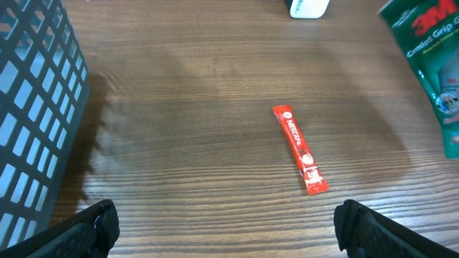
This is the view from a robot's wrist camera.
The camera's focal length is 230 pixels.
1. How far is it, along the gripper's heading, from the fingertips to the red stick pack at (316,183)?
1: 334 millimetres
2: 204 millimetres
2
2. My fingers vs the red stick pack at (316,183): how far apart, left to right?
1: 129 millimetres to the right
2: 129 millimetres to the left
1
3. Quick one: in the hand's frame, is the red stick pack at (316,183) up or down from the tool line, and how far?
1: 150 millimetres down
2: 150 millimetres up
1
